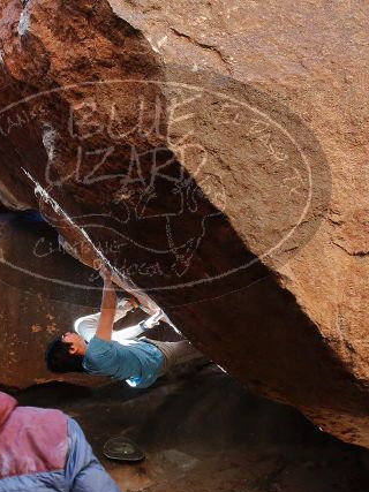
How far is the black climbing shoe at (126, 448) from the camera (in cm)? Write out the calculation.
Opposite edges: (102, 447), (145, 455)
Physical span parallel to the image plane ≈ 23.1 cm
Span in the image = √((145 − 102)² + (455 − 447)²) = 44 px
Focal length ≈ 630 px
Distance from the camera = focal length × physical span / span in the image = 630 × 23.1 / 44 = 330.8 cm
